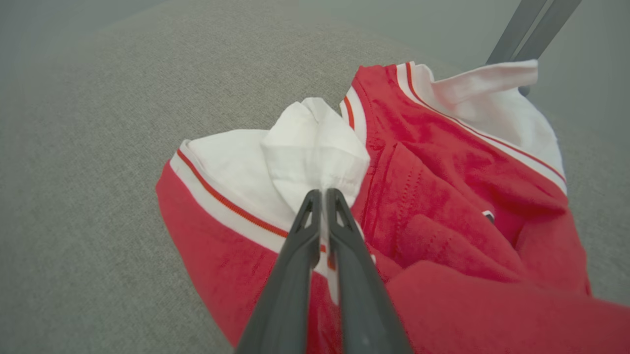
How far off is the spot at (49, 121) from the spot at (138, 104) in m? A rough figure will do. Just the number.
0.09
How far off is the spot at (96, 215) from the spot at (466, 202) in m? A rough figure will do. Just the number.
0.23
How far off is the spot at (451, 95) from the spot at (219, 191) in m? A rough figure will do. Just the number.
0.17
What depth would a depth sensor at the camera report for the spot at (219, 191) in m? A rough figure will do. Just the number.
0.14
I need the depth offset of the spot at (451, 95) relative to the spot at (466, 202), please. [m] A rough figure will do. Just the number.
0.05
How much farther off is the spot at (49, 121) than the spot at (96, 215) in m? A rough figure will do. Just the number.
0.05
The spot at (196, 207) and the spot at (138, 104): which one is nearer to the camera?
spot at (196, 207)
